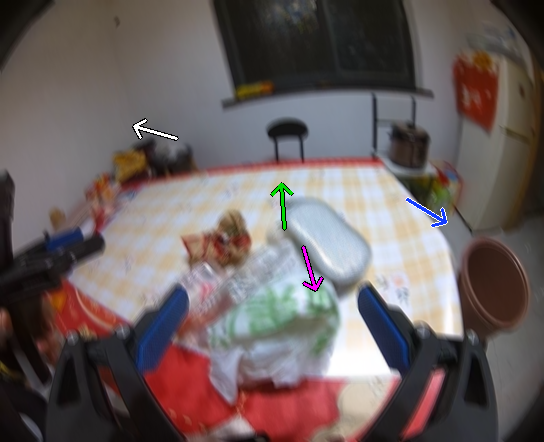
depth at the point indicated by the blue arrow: 1.25 m
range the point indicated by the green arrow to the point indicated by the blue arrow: 1.52 m
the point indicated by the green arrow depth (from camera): 0.62 m
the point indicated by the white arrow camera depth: 1.30 m
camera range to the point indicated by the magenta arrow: 0.16 m
